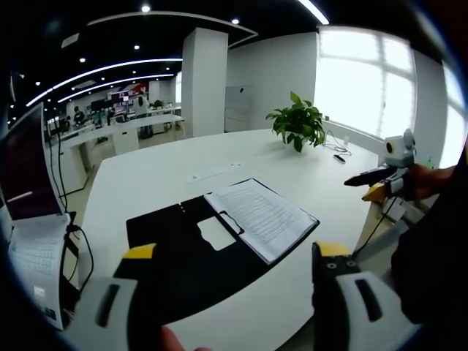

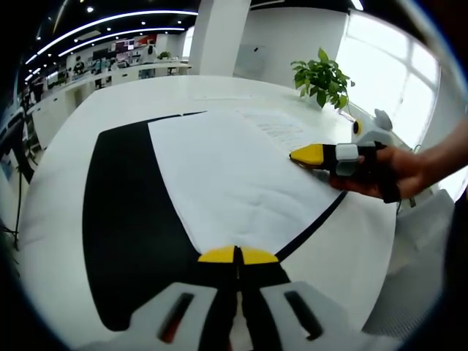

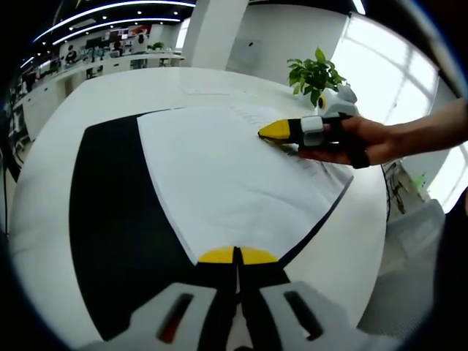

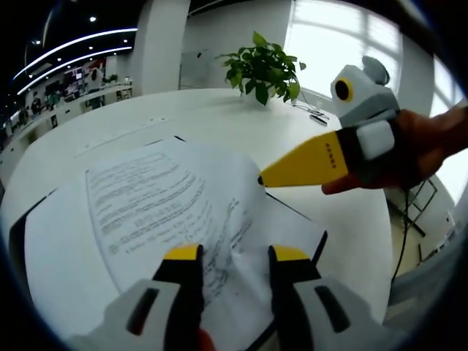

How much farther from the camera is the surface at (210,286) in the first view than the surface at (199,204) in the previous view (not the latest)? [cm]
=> 9.8
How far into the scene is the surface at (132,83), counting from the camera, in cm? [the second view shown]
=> 57.0
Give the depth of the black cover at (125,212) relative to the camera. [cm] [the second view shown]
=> 12.3
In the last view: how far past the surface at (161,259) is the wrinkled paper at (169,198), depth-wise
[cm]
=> 5.5
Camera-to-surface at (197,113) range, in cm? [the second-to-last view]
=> 27.7
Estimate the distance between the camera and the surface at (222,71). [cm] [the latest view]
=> 233.5
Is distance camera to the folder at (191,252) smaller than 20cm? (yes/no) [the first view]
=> No.
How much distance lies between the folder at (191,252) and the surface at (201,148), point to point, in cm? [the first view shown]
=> 71.3
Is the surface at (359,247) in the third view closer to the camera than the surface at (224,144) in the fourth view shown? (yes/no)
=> Yes.
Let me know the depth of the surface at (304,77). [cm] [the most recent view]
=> 172.8
